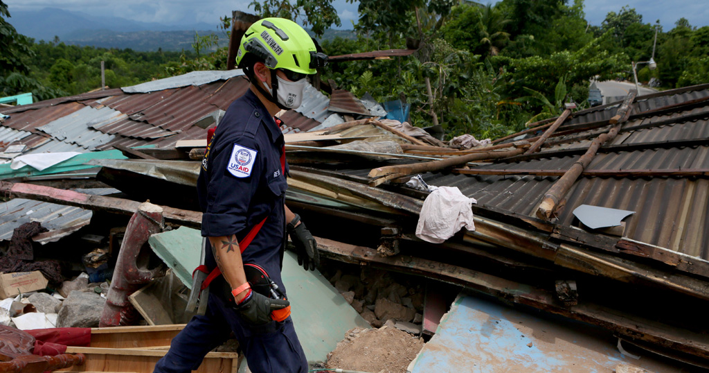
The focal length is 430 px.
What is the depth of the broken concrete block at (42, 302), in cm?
402.0
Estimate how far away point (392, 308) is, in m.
3.529
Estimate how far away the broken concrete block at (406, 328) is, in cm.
328.3
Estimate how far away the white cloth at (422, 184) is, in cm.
324.0
